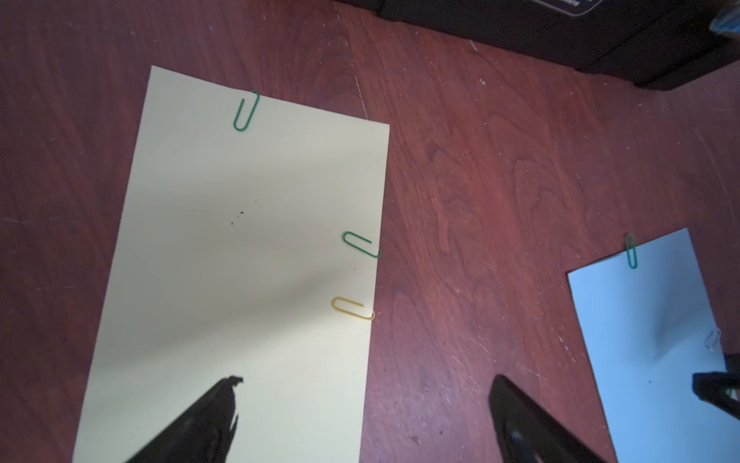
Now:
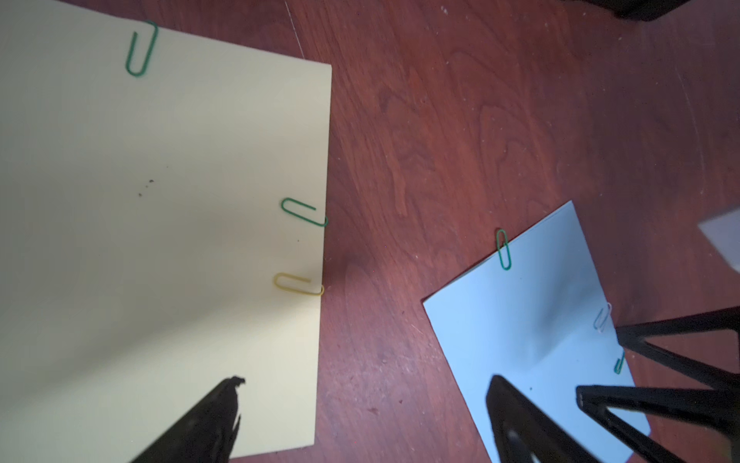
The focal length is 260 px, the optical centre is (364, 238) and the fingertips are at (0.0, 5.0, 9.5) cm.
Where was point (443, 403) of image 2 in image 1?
[482, 439]
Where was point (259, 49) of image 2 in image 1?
[333, 112]
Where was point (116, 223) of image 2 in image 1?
[210, 245]
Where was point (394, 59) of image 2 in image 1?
[440, 120]
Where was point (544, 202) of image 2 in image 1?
[576, 247]
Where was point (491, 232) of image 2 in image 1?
[527, 273]
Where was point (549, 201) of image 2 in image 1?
[581, 246]
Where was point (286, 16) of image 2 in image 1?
[355, 87]
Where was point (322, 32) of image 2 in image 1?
[383, 99]
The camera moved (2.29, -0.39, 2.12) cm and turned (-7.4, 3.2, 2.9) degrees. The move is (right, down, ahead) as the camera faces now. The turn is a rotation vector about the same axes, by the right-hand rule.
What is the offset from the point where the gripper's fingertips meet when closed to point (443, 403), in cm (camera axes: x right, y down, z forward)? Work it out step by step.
Same point in image 1: (482, 439)
Lens distortion: small
Corrected for the turn = (482, 439) rotated by (7.4, -3.2, -2.9) degrees = (464, 381)
Shift in y = 381 - 403 = -22 px
Pixels from centre = 381 - 238 = 143 px
Depth = (focal length * move down - pixels from centre * move ahead) / shift = (260 * (-0.39) - 143 * 2.12) / (-22) = (-101.4 - 303.16) / (-22) = -404.56 / (-22) = 18.4 cm
Right of the camera: about 5.6 cm
Down from the camera: about 10.9 cm
Offset = (right, down, depth) - fingertips = (5.6, 10.9, 18.4) - (0.0, 5.0, 9.5) = (5.6, 5.9, 8.9) cm
Would the fingertips close on that exact spot? no
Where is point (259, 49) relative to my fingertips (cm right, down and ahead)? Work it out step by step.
Same point in image 1: (333, 112)
Lens distortion: small
Corrected for the turn = (333, 112) rotated by (7.4, -3.2, -2.9) degrees = (307, 68)
Shift in x = 307 - 259 = 48 px
Pixels from centre = 307 - 364 = -57 px
Depth = (focal length * move right - pixels from centre * move ahead) / shift = (260 * 2.29 - (-57) * 2.12) / 48 = (595.4 - (-120.84)) / 48 = 716.24 / 48 = 14.9 cm
Right of the camera: about -6.0 cm
Down from the camera: about -10.1 cm
Offset = (right, down, depth) - fingertips = (-6.0, -10.1, 14.9) - (0.0, 5.0, 9.5) = (-6.0, -15.1, 5.4) cm
Would the fingertips close on that exact spot? no
